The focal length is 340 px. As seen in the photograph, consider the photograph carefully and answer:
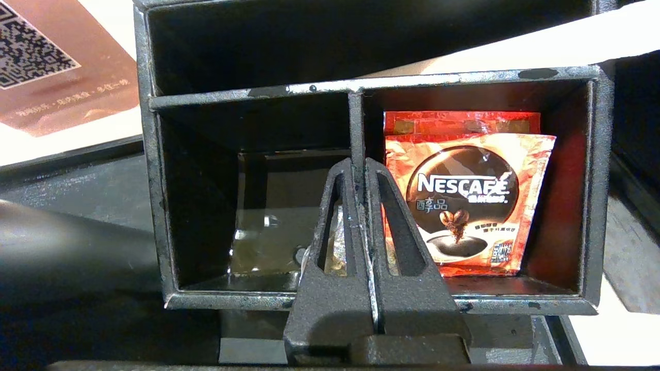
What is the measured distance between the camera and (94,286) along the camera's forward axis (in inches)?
4.55

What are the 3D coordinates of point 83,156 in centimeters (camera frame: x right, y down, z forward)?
(-16.2, -2.1, 21.6)

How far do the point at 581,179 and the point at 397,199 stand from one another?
0.218 feet

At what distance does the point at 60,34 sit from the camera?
0.163m

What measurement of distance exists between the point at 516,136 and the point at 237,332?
0.169 meters

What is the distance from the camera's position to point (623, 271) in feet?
0.573

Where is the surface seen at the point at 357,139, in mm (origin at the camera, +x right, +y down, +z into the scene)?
(9, -18, 122)

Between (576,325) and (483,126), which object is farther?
(576,325)

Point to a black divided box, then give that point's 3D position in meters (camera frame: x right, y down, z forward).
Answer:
(371, 84), at (0.014, -0.037, 0.118)

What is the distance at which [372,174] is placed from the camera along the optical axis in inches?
4.54

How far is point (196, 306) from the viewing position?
135mm

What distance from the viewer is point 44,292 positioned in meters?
0.097

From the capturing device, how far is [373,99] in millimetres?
124

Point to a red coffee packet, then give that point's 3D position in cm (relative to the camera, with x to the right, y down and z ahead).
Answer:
[466,200], at (5.6, 0.5, 13.9)

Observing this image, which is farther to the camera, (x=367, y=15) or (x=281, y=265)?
(x=281, y=265)

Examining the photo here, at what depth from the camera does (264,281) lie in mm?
155

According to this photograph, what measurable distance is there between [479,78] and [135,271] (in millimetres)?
154

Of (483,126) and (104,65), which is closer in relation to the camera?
(483,126)

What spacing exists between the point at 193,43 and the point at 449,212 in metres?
0.130
